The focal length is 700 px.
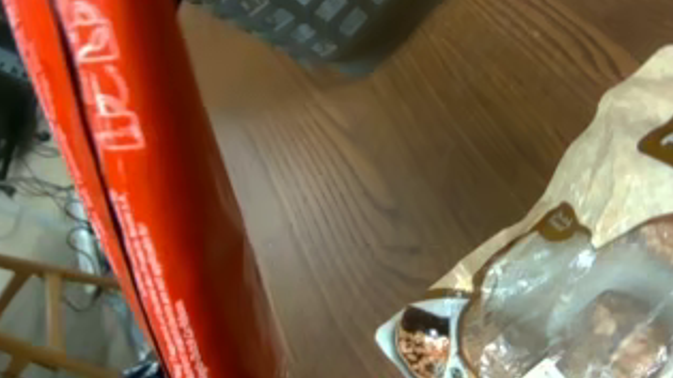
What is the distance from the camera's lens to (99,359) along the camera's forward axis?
2283mm

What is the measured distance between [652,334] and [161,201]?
0.892 feet

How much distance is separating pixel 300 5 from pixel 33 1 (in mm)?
411

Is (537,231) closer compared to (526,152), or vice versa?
(537,231)

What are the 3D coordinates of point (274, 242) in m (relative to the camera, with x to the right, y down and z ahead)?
(-0.049, 0.042, 0.542)

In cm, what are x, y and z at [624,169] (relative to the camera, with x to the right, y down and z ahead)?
(13.7, -0.9, 33.7)

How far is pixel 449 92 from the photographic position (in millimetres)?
477

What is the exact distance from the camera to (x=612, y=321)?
1.021 ft

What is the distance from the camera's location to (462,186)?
1.427ft

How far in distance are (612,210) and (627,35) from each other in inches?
4.69

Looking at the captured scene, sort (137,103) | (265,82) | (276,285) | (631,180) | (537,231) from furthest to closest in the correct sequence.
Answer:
(265,82), (276,285), (537,231), (631,180), (137,103)

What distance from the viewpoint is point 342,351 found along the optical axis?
444 mm

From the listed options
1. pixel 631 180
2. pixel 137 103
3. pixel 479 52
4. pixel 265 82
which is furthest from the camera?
pixel 265 82

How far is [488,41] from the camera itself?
1.544ft

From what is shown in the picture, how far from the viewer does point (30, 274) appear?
7.434 feet

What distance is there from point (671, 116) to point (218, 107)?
45.3 centimetres

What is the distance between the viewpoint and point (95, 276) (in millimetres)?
2415

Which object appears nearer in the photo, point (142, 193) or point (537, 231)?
point (142, 193)

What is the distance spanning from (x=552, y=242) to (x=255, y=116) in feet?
1.15

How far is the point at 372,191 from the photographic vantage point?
1.603 feet

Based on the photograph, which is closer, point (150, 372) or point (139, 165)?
point (139, 165)

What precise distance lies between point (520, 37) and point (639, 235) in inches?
7.04

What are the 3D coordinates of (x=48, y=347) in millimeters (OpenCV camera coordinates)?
(-897, 491, 2086)
